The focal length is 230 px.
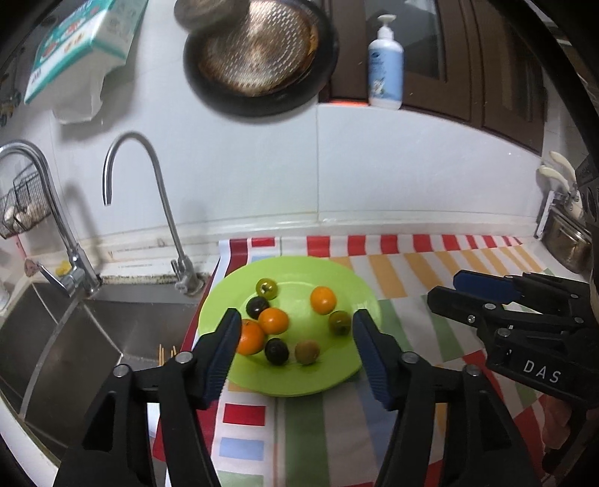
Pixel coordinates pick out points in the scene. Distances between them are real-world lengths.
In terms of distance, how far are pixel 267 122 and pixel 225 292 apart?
259mm

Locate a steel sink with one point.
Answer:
(75, 337)

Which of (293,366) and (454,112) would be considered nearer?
(293,366)

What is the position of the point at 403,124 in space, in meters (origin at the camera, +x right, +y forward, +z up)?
(0.179, 0.311, 0.217)

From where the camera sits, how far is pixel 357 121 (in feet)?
1.017

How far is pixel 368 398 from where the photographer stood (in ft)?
0.613

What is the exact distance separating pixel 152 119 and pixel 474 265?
63.8 cm

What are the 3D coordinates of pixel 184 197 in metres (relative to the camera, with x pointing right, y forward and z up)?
(-0.200, 0.367, 0.102)

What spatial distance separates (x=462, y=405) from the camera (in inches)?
1.91

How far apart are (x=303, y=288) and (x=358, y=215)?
0.178 meters

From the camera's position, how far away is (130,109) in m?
0.259

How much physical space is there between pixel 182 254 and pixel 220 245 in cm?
8.5

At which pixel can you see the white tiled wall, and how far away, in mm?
(337, 169), 356 mm

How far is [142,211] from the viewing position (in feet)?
1.223

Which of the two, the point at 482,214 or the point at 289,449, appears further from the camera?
the point at 482,214

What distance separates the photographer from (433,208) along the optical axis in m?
0.401

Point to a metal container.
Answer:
[565, 244]

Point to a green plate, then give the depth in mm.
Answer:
(322, 378), 197 mm

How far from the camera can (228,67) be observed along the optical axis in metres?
0.220

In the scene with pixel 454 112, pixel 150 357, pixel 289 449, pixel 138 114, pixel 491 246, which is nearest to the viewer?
pixel 289 449

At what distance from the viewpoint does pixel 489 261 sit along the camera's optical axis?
35.3 centimetres
